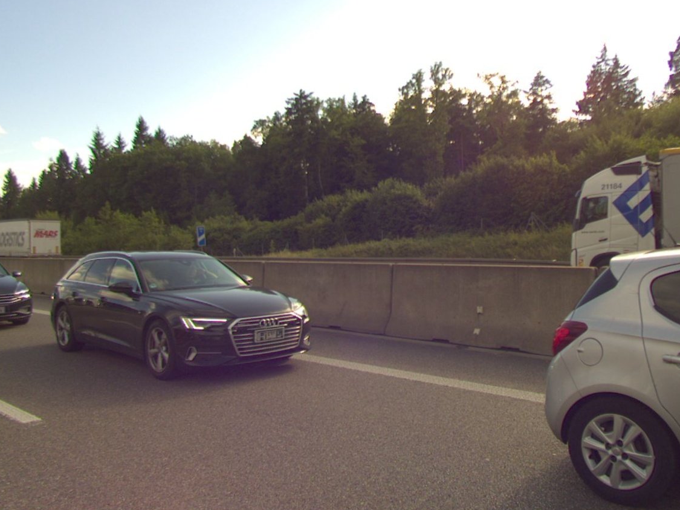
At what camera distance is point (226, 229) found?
67.2 m

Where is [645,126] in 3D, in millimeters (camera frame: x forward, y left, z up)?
(56477, -29597, 12110)

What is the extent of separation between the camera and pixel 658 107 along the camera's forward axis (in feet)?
196

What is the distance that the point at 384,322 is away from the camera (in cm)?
1010

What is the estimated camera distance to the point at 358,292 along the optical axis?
34.9ft

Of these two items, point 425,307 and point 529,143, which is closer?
point 425,307

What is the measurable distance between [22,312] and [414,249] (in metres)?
26.9

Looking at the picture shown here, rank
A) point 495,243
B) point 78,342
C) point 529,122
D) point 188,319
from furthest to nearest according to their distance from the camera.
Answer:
point 529,122
point 495,243
point 78,342
point 188,319

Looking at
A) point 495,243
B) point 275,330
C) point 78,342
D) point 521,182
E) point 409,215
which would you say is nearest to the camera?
point 275,330

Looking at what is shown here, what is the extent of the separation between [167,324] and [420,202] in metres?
40.9

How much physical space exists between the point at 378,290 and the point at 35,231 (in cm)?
4853

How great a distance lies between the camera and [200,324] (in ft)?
22.0

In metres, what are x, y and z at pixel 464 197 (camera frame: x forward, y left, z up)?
(42.61, -8.94, 3.99)

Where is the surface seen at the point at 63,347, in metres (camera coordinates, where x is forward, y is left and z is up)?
(9.26, 4.08, -1.32)

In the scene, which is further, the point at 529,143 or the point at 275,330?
the point at 529,143

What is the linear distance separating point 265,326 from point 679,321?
4533mm

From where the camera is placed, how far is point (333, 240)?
55.1 meters

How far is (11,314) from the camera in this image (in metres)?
11.8

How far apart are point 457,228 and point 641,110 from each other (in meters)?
34.6

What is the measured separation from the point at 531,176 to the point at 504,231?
388 cm

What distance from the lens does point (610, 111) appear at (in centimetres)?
6384

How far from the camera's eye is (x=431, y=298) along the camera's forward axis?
9.50 meters

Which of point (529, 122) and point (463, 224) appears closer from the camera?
point (463, 224)
